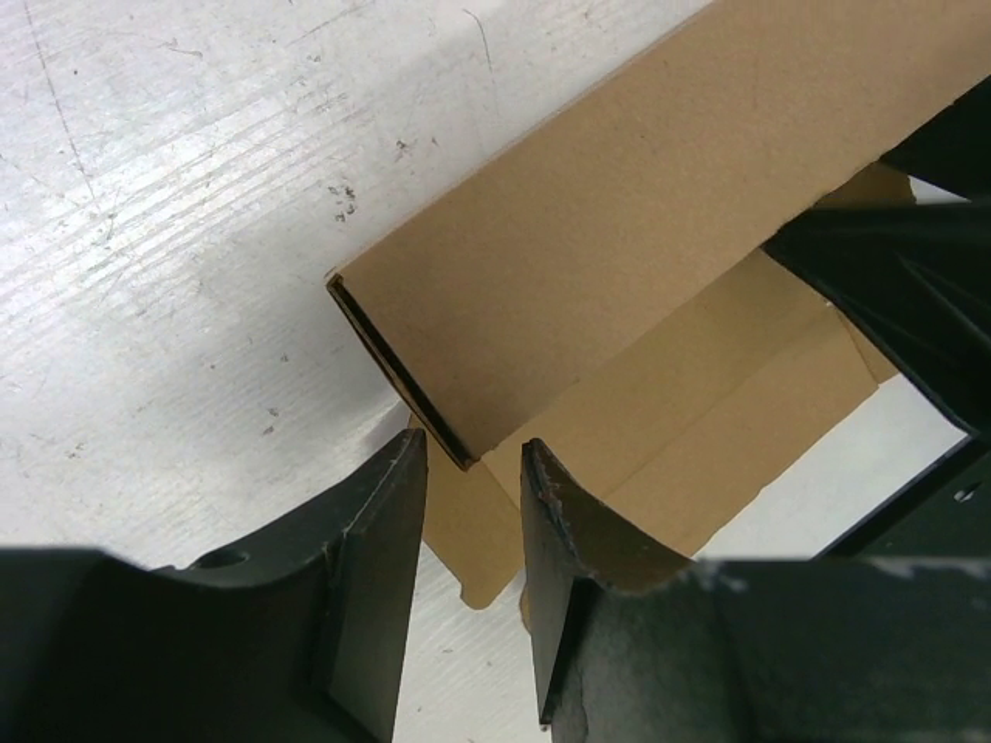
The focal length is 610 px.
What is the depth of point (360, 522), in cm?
8.8
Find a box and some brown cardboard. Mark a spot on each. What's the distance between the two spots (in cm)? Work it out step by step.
Box: pixel (569, 270), depth ≈ 13.4 cm
Brown cardboard: pixel (600, 223), depth ≈ 13.5 cm
Gap across the image ≈ 1.3 cm
Depth gap = 13.5 − 13.4 = 0.1 cm
Total distance = √(gap across the image² + depth gap²) = √(1.3² + 0.1²) = 1.3 cm
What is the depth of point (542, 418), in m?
0.247
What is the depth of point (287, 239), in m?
0.198
